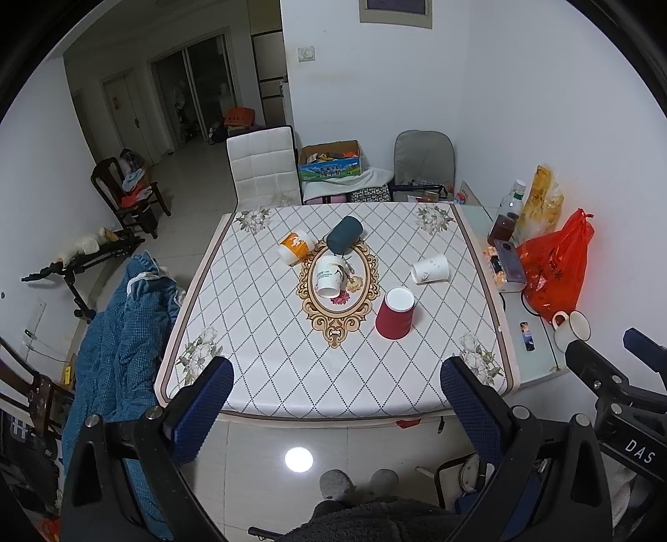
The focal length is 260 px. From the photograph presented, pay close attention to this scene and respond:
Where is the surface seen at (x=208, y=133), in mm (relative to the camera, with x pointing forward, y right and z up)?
(3434, -2211, 2588)

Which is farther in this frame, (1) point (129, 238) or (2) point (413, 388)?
(1) point (129, 238)

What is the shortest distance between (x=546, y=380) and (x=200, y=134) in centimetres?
567.7

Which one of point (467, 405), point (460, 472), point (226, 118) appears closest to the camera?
point (467, 405)

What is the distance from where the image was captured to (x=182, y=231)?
2077 mm

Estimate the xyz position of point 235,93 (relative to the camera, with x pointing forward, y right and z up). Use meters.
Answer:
(3.039, -1.639, 3.076)

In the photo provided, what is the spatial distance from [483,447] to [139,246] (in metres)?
2.86

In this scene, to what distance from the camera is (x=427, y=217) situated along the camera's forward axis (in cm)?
83.0

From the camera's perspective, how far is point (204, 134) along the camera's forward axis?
3448mm

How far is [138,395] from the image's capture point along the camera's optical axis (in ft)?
2.48

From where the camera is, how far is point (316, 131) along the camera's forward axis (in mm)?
1334

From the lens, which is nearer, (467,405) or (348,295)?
(467,405)

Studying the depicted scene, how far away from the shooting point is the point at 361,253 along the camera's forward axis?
29.06 inches

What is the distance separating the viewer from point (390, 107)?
3.903 feet

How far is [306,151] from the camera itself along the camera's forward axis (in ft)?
4.63

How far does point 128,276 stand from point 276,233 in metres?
0.91

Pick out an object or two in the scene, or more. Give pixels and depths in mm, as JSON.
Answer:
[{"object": "dark teal cup", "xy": [344, 234], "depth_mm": 705}, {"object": "red cup", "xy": [396, 314], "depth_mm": 500}, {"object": "blue blanket", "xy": [121, 334], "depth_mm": 848}, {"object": "white printed cup", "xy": [329, 277], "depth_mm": 616}, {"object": "orange cup", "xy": [294, 247], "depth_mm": 678}, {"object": "patterned table", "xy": [259, 334], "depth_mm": 590}]

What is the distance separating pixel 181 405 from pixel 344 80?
5.021 feet
